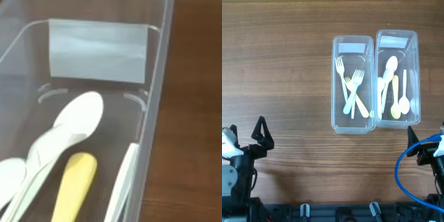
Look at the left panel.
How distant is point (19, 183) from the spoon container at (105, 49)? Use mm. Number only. 157
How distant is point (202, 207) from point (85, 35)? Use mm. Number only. 190
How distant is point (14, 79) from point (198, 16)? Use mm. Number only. 280
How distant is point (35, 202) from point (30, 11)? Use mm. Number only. 175
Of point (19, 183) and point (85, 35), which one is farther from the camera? point (85, 35)
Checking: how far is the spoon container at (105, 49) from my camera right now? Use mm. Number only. 424
